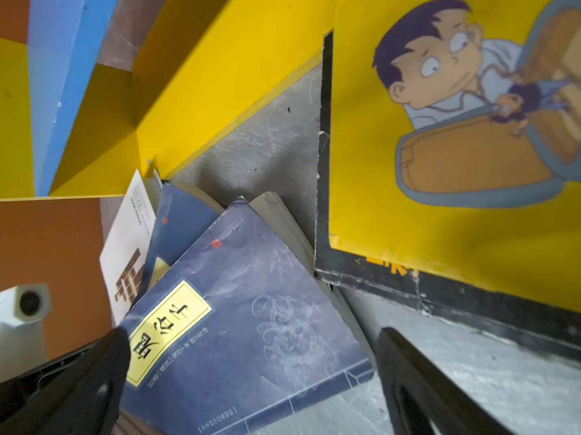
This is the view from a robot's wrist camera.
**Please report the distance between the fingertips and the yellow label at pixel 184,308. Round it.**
about 14 cm

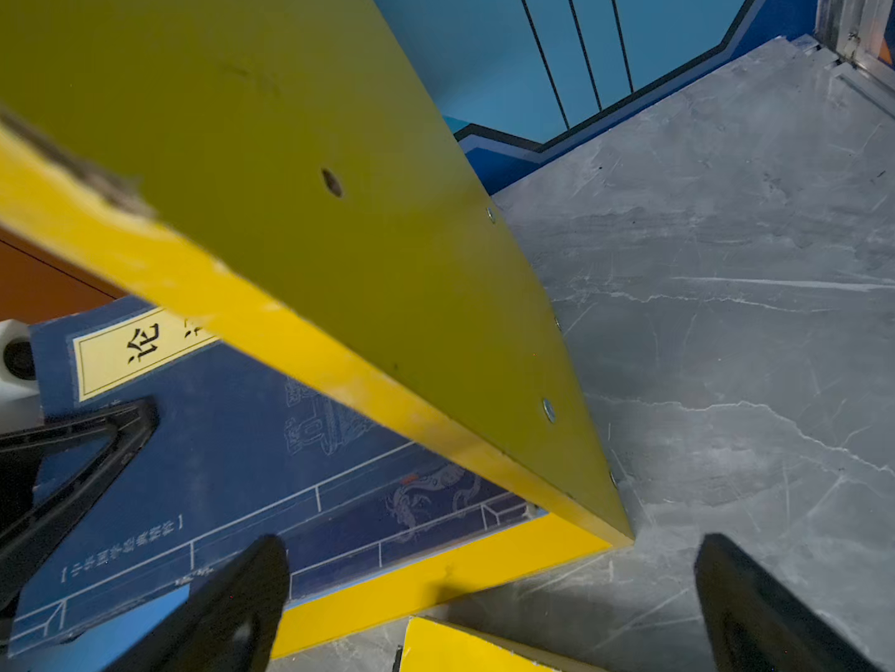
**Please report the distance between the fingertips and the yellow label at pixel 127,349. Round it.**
about 20 cm

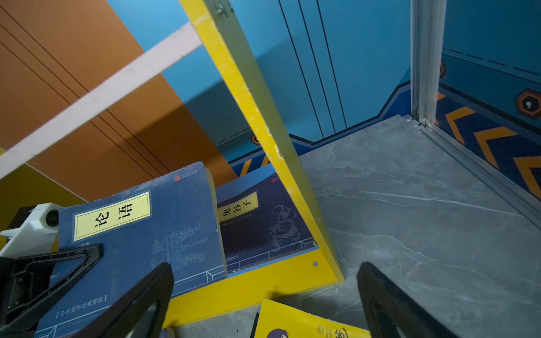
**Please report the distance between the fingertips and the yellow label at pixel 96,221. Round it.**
about 25 cm

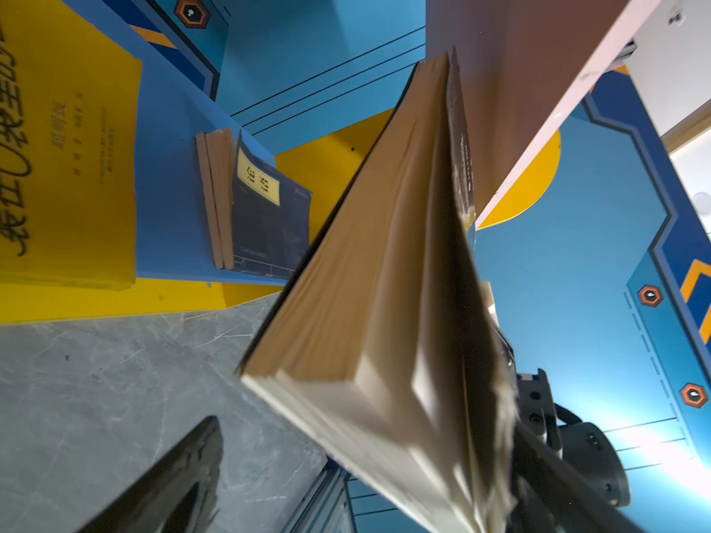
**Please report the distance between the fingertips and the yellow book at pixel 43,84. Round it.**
about 21 cm

